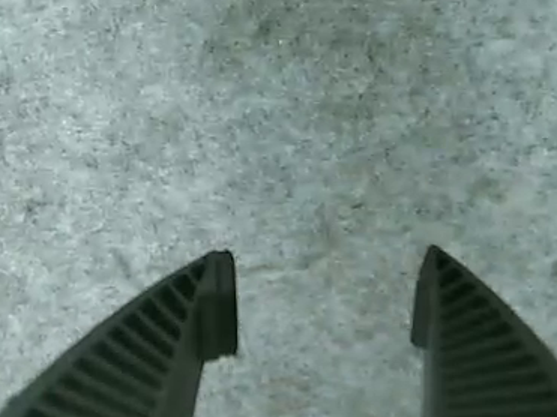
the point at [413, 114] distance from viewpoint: 17.9 cm.
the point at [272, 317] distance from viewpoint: 19.1 cm.
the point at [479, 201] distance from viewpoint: 18.4 cm.
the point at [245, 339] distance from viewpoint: 19.2 cm.
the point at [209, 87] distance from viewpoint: 17.7 cm.
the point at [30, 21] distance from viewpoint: 17.4 cm.
